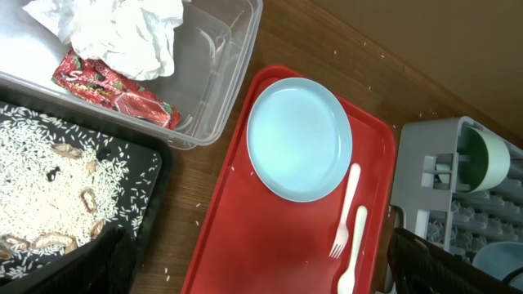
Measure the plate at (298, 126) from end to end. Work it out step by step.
True size ~ 18.3 cm
Edge pixels: (299, 78), (299, 201)
Apparent size = 201 - 78 = 123 px
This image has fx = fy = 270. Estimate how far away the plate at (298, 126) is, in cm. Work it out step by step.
Depth = focal length * true size / apparent size = 270 * 18.3 / 123 = 40.2 cm
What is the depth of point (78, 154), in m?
0.29
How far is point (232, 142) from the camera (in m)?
0.36
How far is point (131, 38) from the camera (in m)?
0.29
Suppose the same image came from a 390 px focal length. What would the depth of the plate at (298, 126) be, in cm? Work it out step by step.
Depth = focal length * true size / apparent size = 390 * 18.3 / 123 = 58.0 cm
